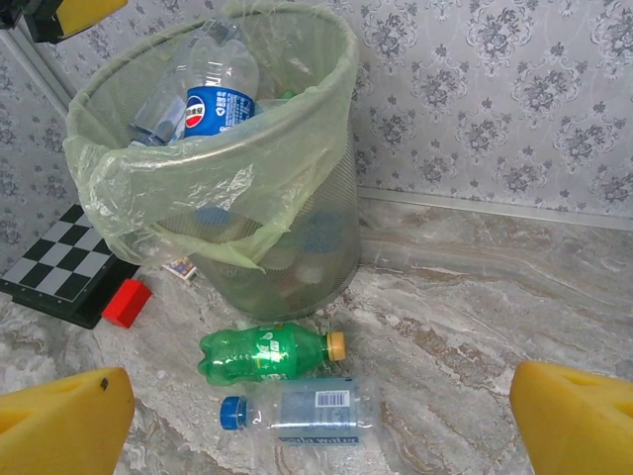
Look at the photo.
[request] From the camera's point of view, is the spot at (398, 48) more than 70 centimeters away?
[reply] No
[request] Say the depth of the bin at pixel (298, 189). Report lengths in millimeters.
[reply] About 300 millimeters from the camera.
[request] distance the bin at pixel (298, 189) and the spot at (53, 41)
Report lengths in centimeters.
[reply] 21.7 centimeters
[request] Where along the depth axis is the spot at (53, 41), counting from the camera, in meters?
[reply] Approximately 0.291 meters.
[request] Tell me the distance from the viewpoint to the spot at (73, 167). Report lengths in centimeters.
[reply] 29.5 centimeters or so.
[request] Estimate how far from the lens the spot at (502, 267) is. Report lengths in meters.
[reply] That's 0.482 meters.
